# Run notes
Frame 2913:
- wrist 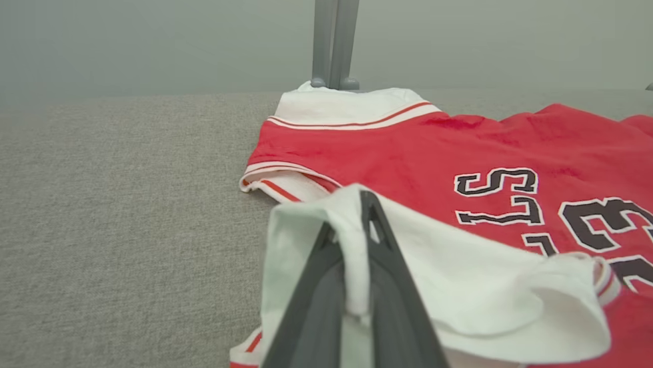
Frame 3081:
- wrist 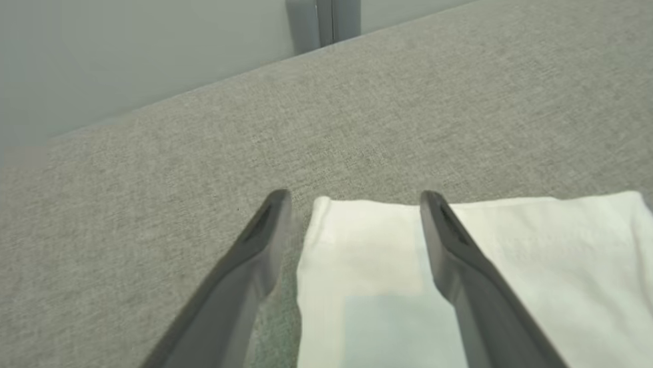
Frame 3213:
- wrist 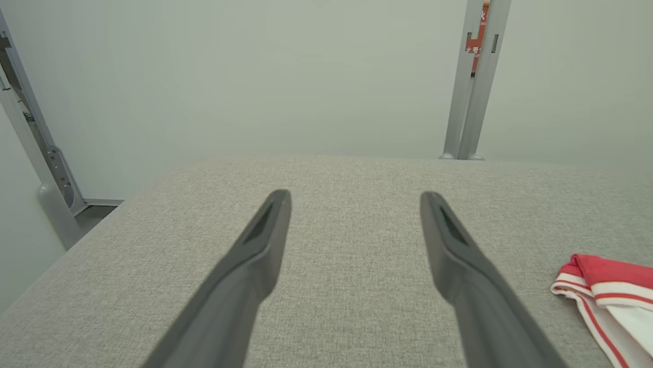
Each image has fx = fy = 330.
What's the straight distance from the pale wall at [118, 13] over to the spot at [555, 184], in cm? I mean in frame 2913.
~62.0 centimetres
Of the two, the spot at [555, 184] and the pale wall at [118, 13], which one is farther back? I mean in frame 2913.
The pale wall at [118, 13]
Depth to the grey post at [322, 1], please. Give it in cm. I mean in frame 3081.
~44.4 centimetres
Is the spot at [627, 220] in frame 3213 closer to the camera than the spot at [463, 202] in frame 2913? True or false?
False
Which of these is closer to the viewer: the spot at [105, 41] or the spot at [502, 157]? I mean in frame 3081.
The spot at [502, 157]
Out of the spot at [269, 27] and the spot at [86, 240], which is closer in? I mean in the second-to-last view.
The spot at [86, 240]
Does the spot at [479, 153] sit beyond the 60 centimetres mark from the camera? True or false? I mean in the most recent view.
True
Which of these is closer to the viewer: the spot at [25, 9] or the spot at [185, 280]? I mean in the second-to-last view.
The spot at [185, 280]
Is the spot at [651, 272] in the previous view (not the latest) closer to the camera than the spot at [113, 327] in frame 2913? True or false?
True
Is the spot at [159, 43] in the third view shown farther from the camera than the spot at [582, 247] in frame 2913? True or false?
True
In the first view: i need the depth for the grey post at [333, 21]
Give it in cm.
~58.0 centimetres
